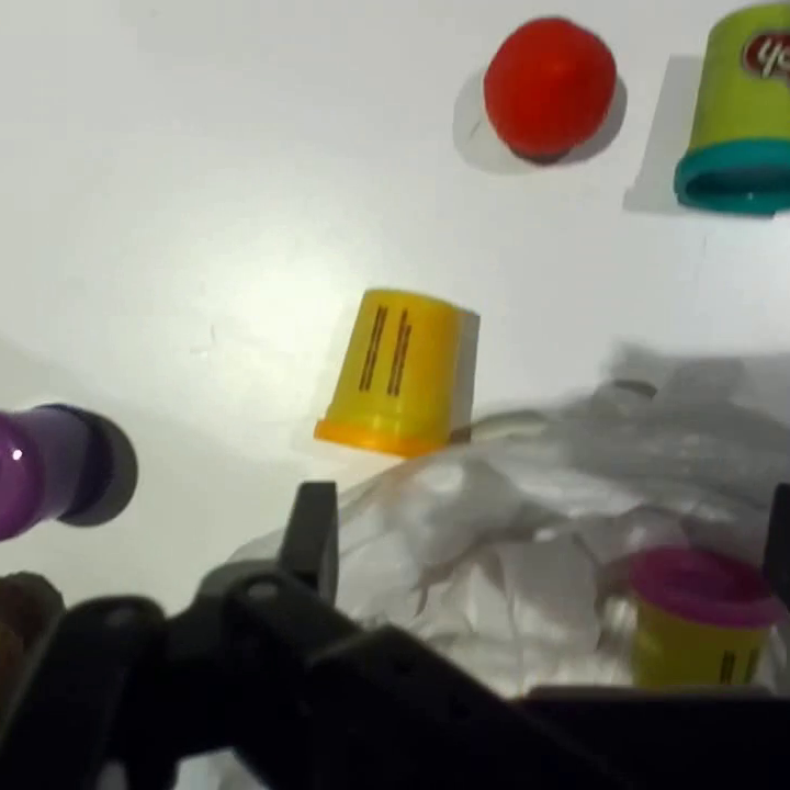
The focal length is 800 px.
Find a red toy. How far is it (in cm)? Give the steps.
Position in the image: (549, 80)
Endpoints: (492, 60), (603, 119)
Size in pixels = sqrt((603 - 492)^2 + (119 - 60)^2) = 126 px
Actual size ≈ 4.3 cm
Distance from the camera = focal length * actual size / size in pixels = 800 * 4.3 / 126 = 27.3 cm
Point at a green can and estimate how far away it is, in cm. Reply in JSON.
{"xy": [758, 162], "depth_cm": 25.3}
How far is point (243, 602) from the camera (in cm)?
11.2
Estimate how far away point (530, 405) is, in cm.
31.2
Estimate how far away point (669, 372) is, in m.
0.306
